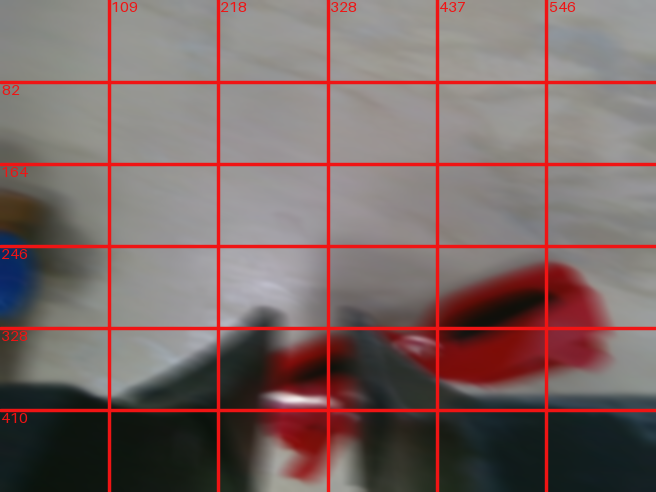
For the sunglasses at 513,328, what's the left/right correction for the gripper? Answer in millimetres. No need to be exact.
right by 79 millimeters
